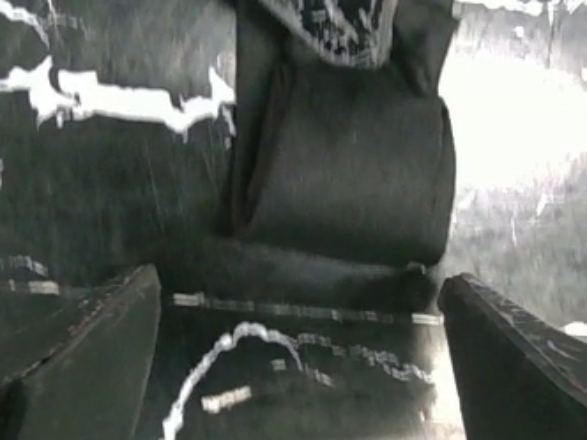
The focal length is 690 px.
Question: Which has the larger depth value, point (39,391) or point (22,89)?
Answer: Point (22,89)

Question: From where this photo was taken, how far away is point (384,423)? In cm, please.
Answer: About 16.3 centimeters

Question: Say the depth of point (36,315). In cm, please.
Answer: About 15.2 centimeters

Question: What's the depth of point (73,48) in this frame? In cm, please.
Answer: About 14.7 centimeters

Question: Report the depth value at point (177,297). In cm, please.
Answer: About 15.5 centimeters

